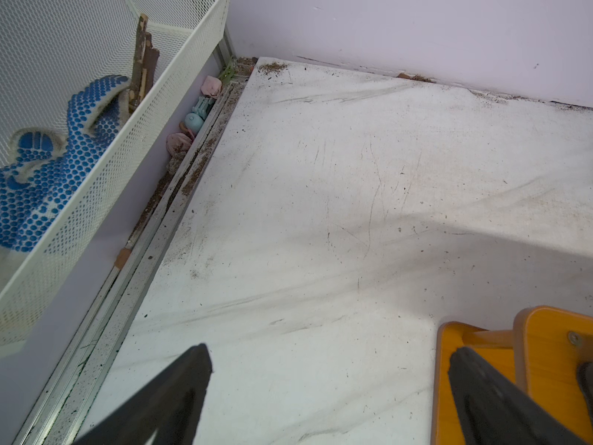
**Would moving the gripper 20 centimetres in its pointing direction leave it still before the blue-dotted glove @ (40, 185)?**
no

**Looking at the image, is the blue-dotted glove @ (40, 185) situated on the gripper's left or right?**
left

